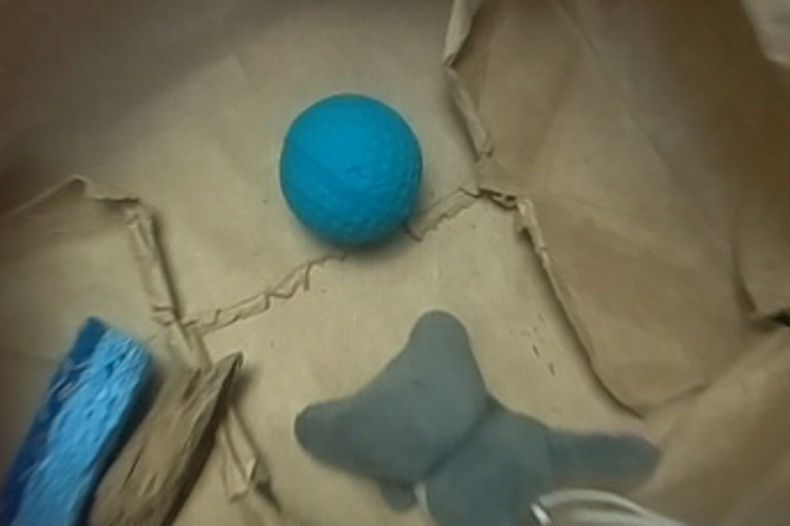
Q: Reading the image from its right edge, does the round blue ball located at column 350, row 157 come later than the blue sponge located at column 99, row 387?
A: no
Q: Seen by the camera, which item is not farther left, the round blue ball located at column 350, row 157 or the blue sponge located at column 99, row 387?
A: the round blue ball
